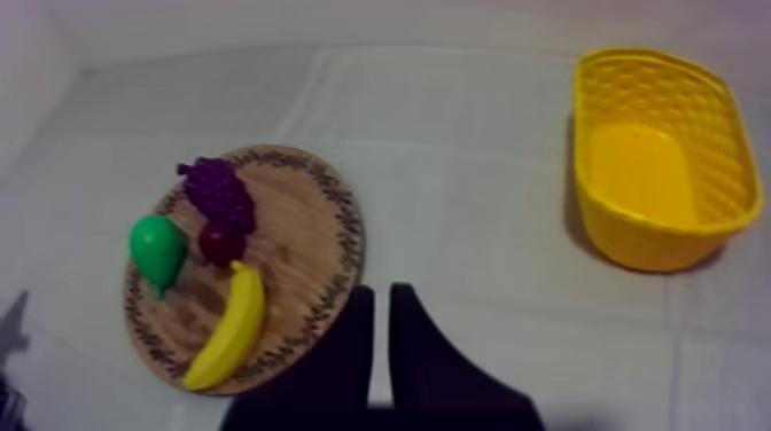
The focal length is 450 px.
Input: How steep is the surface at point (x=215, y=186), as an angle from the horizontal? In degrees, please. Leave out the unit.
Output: 18
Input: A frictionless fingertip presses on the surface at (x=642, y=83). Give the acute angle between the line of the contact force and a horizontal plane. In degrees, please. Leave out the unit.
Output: 11
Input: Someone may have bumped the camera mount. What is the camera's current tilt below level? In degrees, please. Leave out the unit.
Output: 56
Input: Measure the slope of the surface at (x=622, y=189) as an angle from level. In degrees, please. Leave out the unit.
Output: 1
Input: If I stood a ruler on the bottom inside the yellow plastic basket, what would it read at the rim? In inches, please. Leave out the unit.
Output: 3.9
